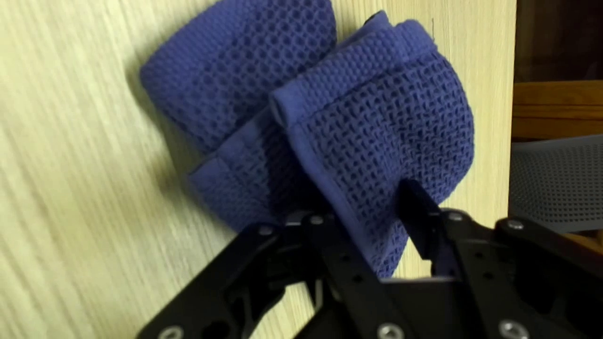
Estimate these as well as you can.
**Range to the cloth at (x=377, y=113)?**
Close to 143 millimetres.

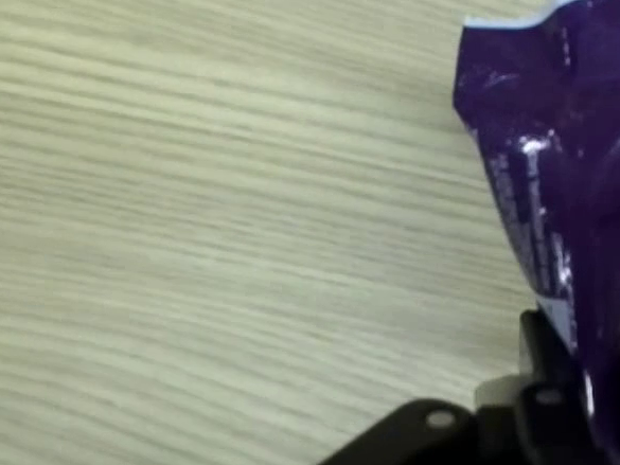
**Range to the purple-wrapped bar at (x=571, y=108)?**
Close to 131 millimetres.

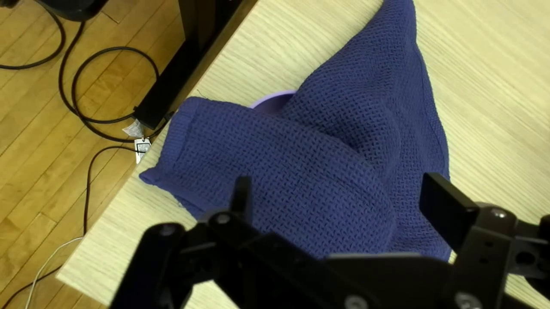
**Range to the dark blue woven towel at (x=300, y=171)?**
Close to 232 millimetres.

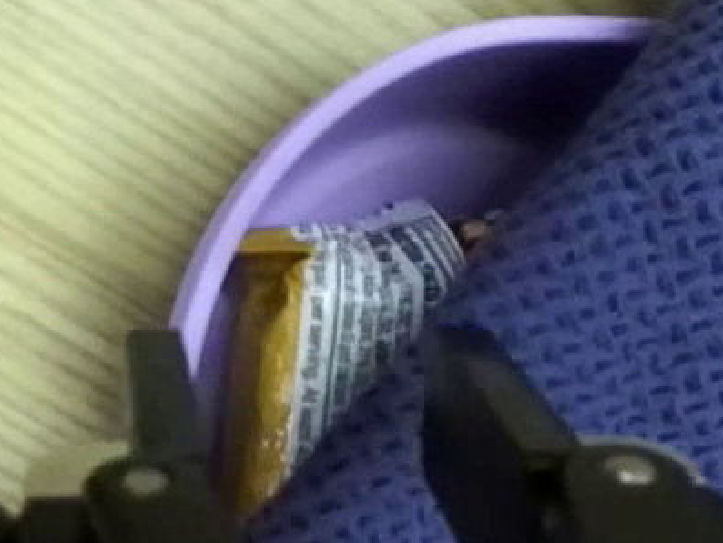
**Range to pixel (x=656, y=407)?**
Close to 201 millimetres.

